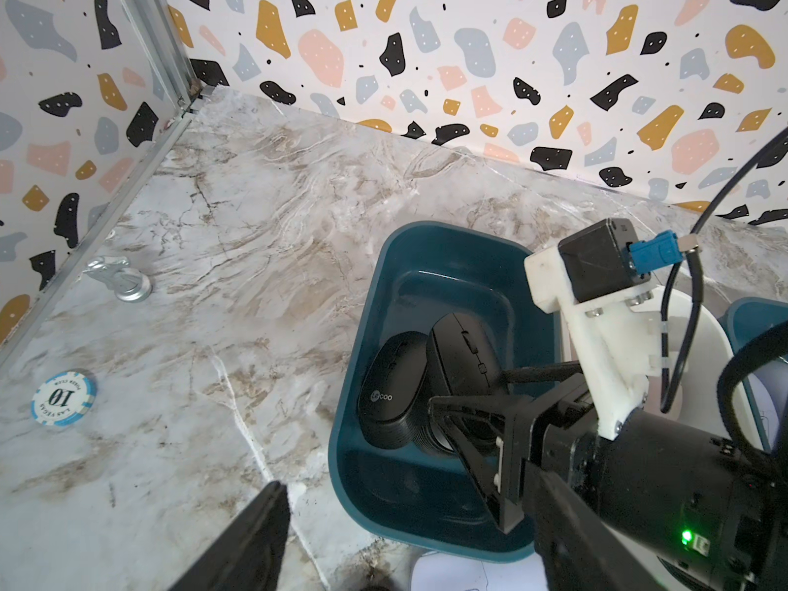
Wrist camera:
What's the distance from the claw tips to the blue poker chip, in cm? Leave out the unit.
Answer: 32.4
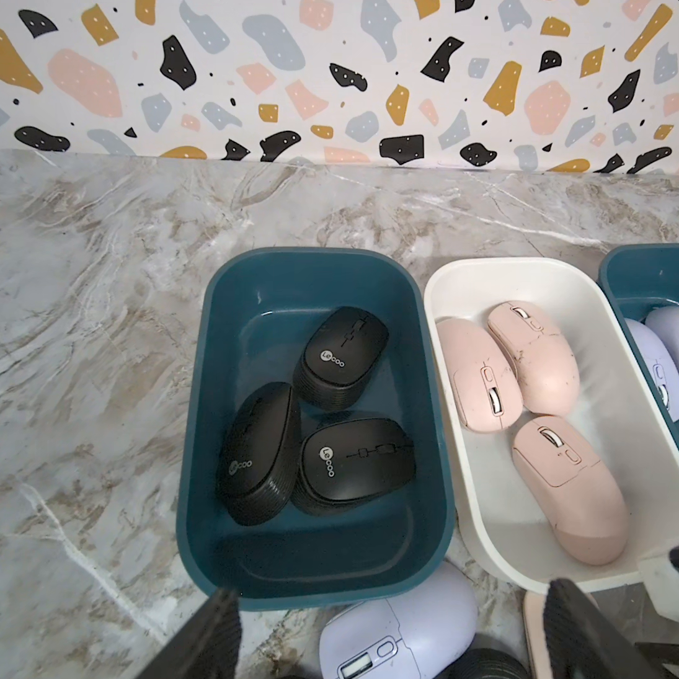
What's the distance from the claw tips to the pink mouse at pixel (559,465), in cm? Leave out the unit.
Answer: 25.4
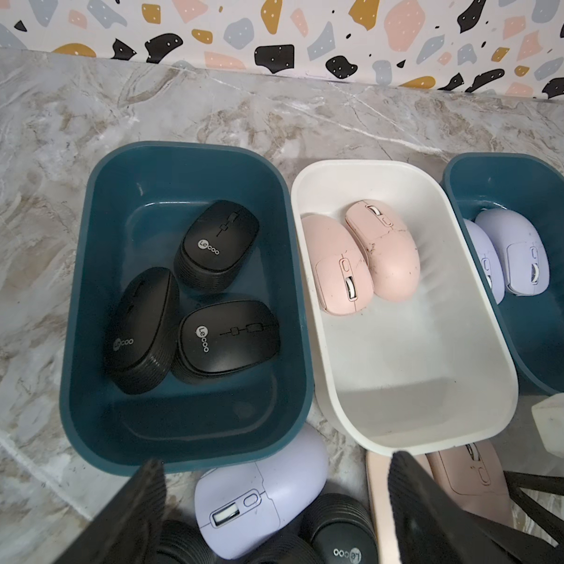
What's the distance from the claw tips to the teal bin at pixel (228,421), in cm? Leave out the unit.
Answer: 17.5
